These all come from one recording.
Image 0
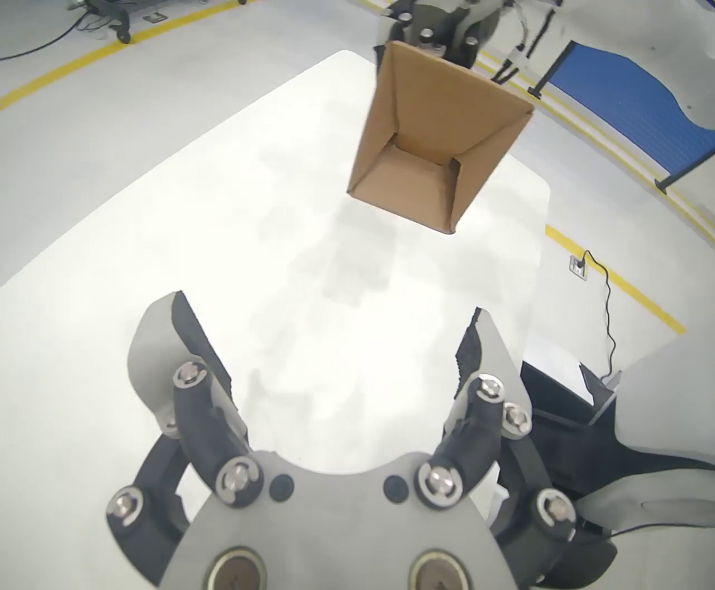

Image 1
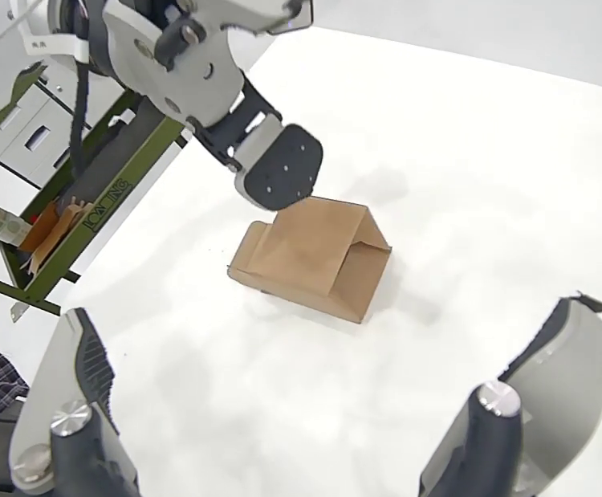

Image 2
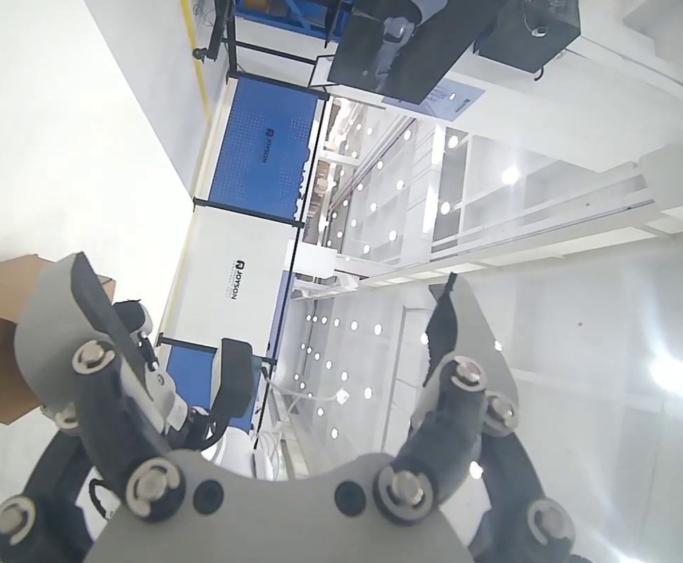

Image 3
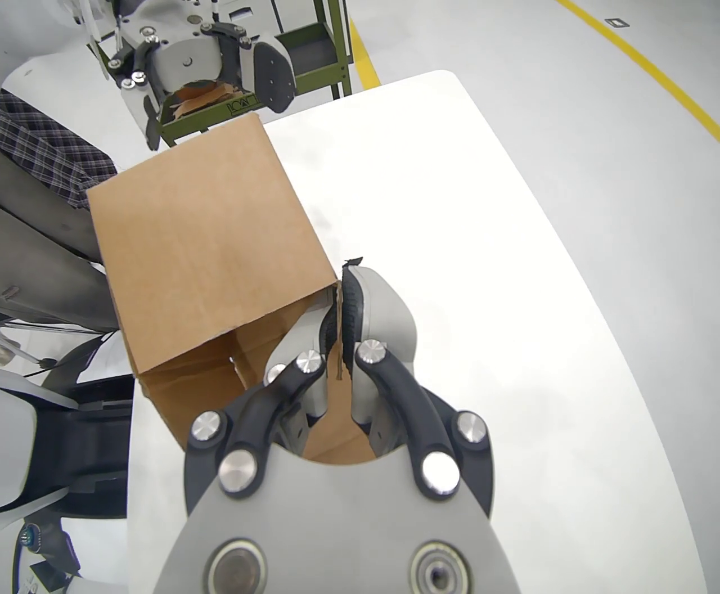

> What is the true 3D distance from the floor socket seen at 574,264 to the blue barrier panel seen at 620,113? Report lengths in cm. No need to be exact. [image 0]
184 cm.
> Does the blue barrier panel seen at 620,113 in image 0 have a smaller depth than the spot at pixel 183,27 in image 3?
No.
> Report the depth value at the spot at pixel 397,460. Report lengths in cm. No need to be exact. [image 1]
29 cm.
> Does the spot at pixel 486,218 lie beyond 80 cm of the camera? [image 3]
No.
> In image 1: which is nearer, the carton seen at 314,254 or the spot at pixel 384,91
The carton seen at 314,254.
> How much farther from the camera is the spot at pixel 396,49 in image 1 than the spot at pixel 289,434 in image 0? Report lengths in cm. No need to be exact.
22 cm.
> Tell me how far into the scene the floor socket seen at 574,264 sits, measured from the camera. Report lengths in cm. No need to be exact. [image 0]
144 cm.
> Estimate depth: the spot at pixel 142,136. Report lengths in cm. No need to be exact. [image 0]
111 cm.
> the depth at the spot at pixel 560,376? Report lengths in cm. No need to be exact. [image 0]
69 cm.
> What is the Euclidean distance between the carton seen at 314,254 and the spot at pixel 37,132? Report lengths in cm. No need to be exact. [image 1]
189 cm.
